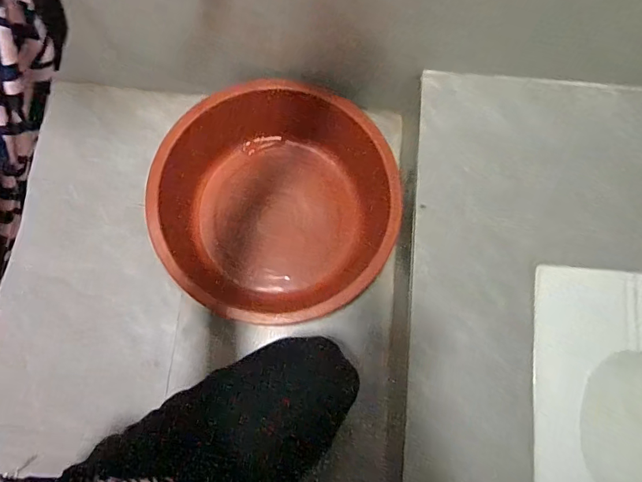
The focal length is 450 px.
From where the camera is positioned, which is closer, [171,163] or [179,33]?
[171,163]

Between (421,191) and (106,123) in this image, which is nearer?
(421,191)

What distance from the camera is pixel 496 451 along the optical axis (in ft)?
2.127

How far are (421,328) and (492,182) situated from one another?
24.8 cm

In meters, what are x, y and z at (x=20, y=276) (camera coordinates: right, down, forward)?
(-0.526, 0.062, 0.759)

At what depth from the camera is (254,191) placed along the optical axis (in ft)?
2.815

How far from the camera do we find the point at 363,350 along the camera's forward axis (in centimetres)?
79.2

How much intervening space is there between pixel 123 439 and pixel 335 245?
0.447 meters

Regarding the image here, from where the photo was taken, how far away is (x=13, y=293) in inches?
29.60

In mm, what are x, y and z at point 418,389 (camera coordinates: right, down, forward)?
(140, 214, 664)

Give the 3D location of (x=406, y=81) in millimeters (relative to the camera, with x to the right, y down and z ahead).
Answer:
(152, -286, 830)

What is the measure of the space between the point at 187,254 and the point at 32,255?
29.7cm

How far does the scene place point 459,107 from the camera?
71.2cm

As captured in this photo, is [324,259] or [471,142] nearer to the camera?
[471,142]

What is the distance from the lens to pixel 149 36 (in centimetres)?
79.0

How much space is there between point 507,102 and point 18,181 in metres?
0.693

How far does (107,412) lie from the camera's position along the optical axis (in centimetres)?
73.9

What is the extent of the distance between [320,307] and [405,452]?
236 mm

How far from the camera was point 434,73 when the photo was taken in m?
0.720

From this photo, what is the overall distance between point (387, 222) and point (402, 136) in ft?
0.781

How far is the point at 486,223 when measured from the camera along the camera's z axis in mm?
701
